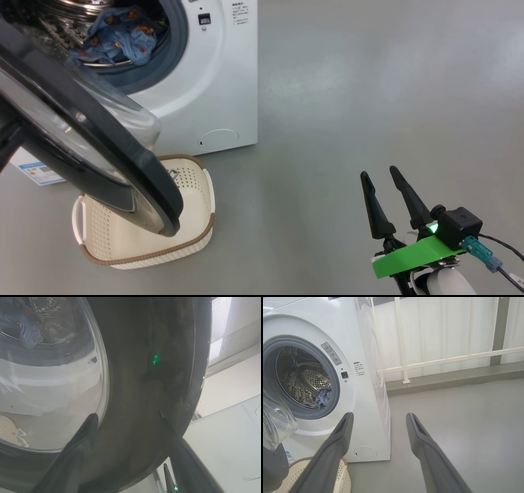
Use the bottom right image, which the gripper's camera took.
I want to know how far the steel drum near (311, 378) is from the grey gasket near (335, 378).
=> 49.7 centimeters
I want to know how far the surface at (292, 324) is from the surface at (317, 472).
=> 52.0 centimeters
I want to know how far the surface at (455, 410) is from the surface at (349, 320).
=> 89.9 centimeters
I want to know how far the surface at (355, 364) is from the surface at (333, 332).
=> 11.4 centimeters
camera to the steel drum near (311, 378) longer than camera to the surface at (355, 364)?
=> yep
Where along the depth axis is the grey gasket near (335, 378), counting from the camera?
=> 47.5 centimeters
